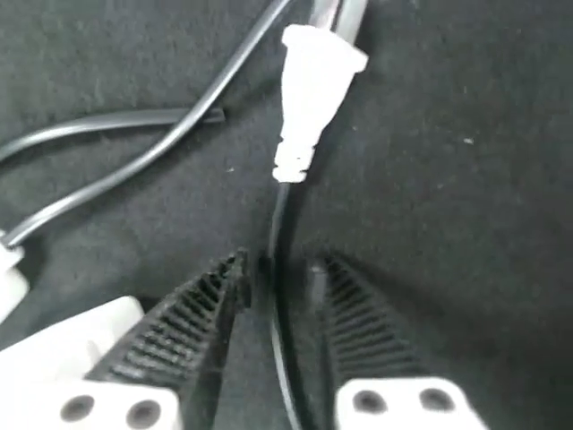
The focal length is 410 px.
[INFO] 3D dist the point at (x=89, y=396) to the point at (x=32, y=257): 7.3 cm
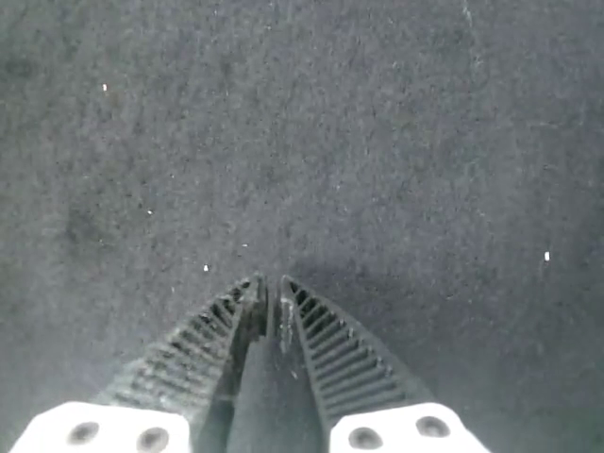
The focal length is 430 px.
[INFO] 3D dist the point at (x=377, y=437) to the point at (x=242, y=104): 10.6 cm
